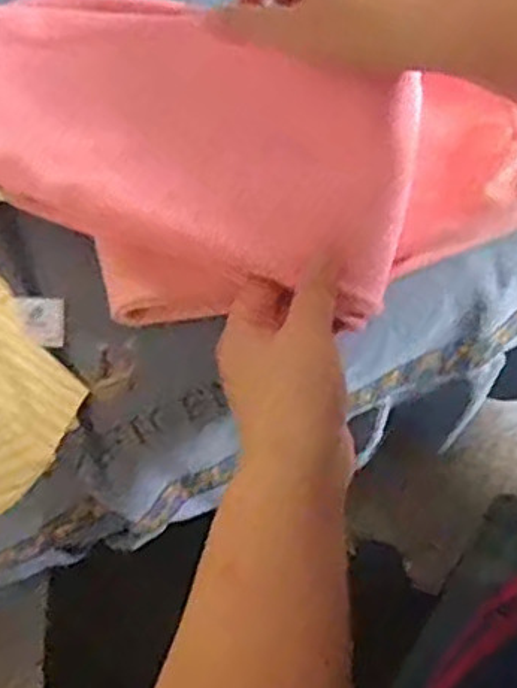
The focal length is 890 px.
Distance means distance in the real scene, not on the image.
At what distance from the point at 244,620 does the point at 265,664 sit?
1.8 centimetres

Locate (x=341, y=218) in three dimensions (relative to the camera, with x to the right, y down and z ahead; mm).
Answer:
(41, -63, 439)

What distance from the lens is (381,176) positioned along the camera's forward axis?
1.431 ft

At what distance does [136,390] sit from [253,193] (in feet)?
0.406

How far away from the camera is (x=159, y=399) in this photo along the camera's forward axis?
48.6 cm

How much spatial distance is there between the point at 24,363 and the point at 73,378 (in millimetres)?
26

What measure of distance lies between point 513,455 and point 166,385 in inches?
18.80

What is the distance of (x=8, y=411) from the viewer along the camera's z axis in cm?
45.2

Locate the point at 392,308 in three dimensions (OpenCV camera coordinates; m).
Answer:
(0.074, -0.020, 0.486)

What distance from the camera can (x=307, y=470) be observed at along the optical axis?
383 mm

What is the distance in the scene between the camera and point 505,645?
25.8 cm

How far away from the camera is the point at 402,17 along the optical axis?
1.256 feet

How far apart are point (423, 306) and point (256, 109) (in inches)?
5.63

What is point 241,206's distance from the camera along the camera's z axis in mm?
444

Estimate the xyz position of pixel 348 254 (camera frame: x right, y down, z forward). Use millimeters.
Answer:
(45, -45, 440)

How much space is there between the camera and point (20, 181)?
459 mm

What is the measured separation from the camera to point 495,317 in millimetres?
526
